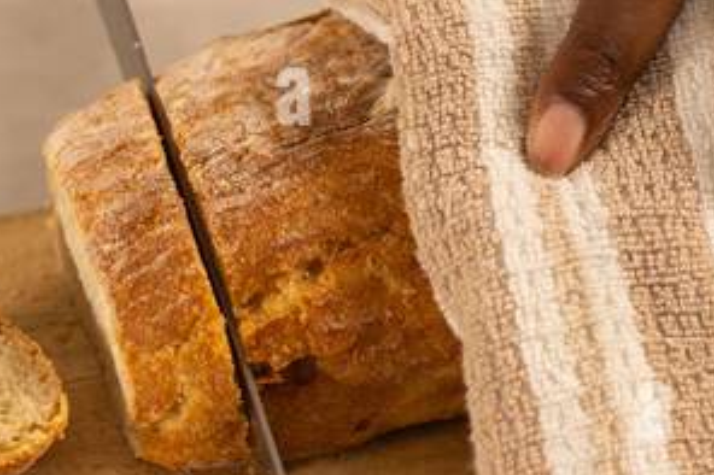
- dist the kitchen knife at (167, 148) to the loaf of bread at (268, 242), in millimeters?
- 33 mm
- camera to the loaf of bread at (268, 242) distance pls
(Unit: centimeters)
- 94.9 cm
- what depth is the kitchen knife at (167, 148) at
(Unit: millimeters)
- 959 mm
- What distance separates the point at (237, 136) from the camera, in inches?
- 38.3 in
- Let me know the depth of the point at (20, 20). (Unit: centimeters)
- 115.1 cm
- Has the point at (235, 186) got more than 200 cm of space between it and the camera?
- No
